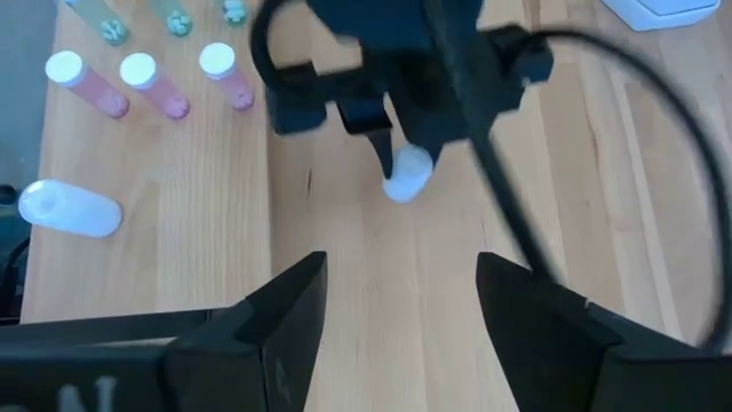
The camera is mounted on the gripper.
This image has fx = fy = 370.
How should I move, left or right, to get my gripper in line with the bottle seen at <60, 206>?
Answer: left
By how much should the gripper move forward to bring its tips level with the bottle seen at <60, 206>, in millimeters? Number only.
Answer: 137
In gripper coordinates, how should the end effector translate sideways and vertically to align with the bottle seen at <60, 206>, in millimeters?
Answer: left: 219, down: 34
